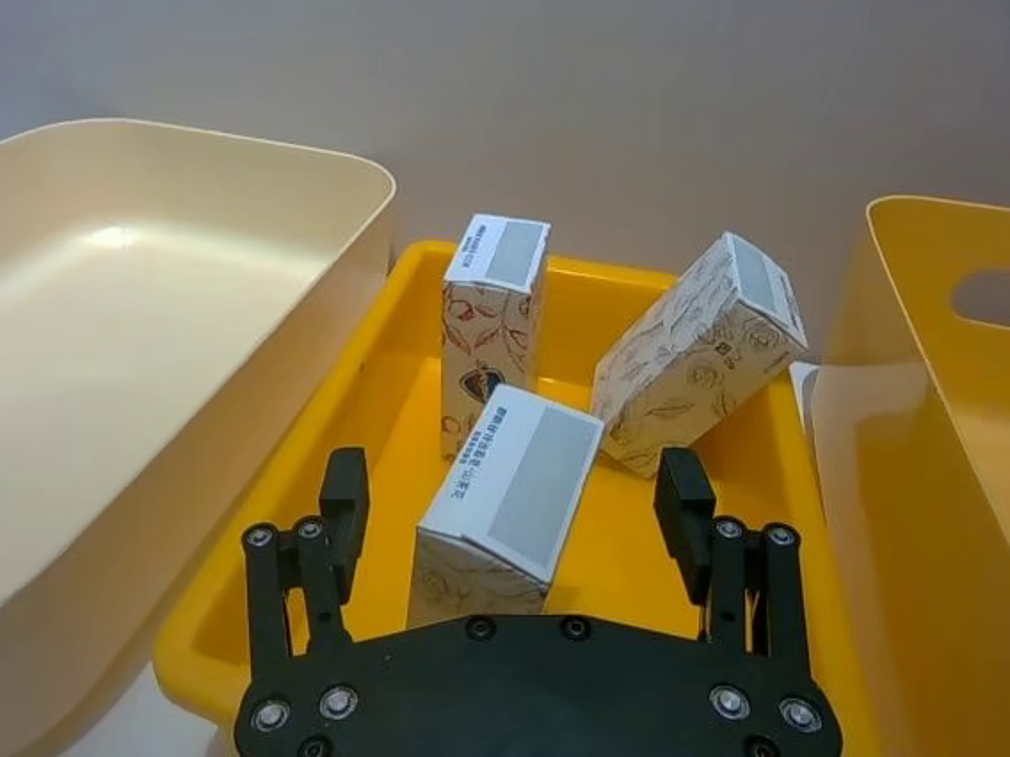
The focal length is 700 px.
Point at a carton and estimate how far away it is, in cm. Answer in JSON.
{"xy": [722, 331], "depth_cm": 26.9}
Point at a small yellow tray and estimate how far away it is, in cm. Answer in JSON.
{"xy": [379, 400], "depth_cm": 31.0}
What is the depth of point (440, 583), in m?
0.178
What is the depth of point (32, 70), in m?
0.463
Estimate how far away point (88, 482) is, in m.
0.311
